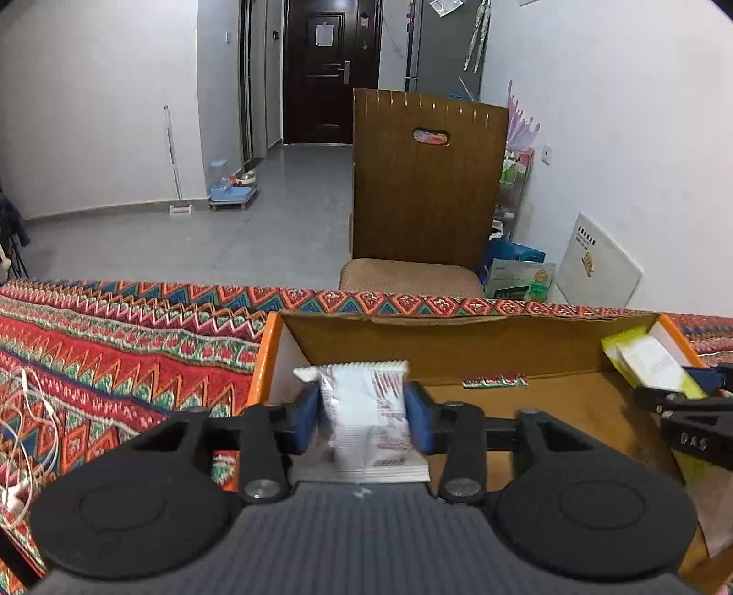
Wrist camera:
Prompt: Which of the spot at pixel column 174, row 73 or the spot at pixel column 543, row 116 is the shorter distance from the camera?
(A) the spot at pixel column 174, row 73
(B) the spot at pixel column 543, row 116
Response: B

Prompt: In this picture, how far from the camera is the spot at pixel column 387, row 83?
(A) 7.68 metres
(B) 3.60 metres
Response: B

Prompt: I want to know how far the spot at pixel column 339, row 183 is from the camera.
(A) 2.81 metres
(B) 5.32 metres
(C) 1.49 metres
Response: A

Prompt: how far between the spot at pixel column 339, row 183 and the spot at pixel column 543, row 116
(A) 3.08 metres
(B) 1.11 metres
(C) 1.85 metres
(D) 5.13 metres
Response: C

